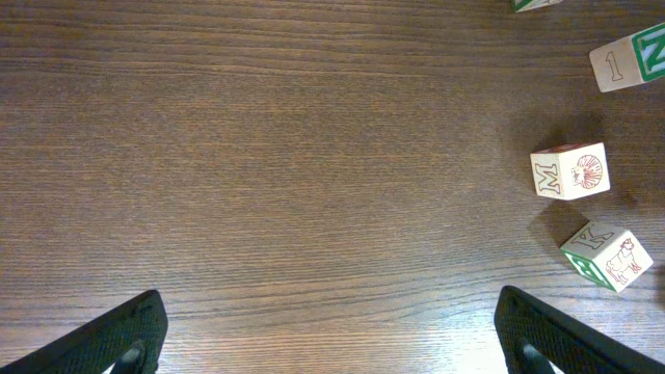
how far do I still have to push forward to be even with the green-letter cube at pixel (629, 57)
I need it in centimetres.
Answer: 15.1cm ahead.
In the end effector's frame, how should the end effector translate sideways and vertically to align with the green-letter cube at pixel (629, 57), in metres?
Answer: Move the gripper 0.183m right and 0.054m up.
